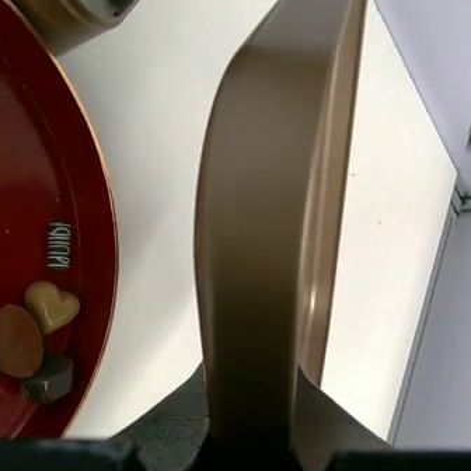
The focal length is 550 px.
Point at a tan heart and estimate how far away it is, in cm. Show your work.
Pixel: (53, 307)
Opposite edges: (40, 282), (65, 324)
Size in pixels = √((65 - 40)² + (324 - 282)²) = 49 px
Actual size ≈ 2.6 cm
Distance from the camera = focal length · actual size / size in pixels = 550 · 2.6 / 49 = 29.2 cm
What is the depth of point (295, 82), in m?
0.065
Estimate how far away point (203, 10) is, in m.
0.403
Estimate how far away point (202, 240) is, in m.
0.064
